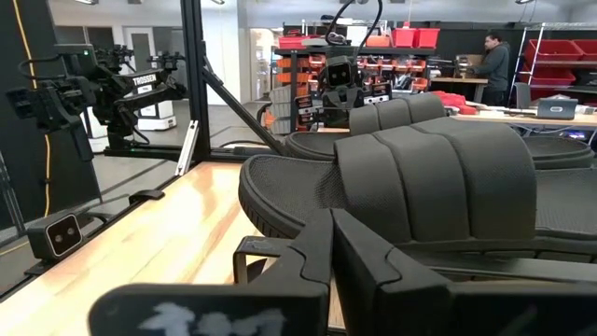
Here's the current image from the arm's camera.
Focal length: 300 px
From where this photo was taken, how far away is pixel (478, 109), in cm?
Maybe 211.9 centimeters.
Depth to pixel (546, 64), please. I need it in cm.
Around 339.1 centimeters.
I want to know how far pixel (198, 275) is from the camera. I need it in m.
Depth: 0.359 meters.
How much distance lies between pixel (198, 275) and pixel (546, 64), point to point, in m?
Somewhere around 4.406 meters.
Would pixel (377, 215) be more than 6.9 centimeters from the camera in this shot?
yes
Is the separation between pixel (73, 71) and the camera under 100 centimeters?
yes
